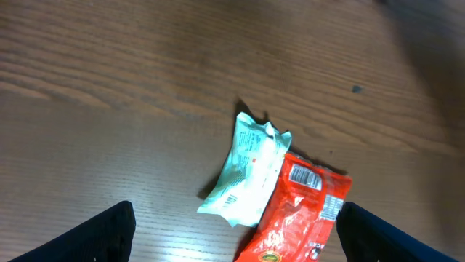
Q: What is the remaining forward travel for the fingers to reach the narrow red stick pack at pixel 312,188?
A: 16.1 cm
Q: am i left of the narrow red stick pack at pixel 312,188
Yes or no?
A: Yes
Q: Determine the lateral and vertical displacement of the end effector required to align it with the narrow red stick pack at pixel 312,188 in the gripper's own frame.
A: 9.8 cm to the right, then 12.1 cm down
